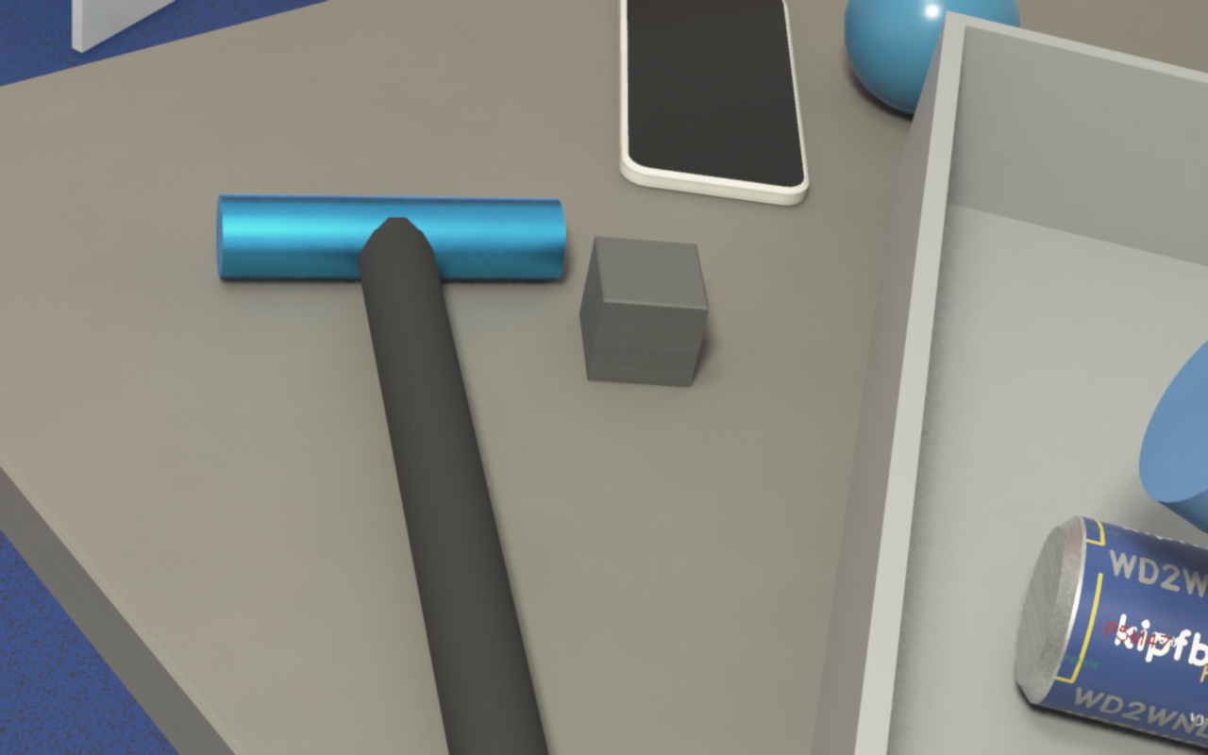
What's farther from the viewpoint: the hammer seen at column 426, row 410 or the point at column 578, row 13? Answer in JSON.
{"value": "point at column 578, row 13"}
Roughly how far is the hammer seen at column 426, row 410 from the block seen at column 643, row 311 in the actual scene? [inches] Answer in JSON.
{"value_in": 3.2}
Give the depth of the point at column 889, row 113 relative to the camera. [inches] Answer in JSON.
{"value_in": 32.6}
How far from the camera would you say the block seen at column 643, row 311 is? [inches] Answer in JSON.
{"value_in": 26.0}
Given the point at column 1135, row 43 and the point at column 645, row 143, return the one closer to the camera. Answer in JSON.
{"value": "point at column 645, row 143"}
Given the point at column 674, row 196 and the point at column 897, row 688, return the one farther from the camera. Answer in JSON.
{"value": "point at column 674, row 196"}
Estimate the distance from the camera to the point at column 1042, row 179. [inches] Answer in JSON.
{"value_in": 30.3}
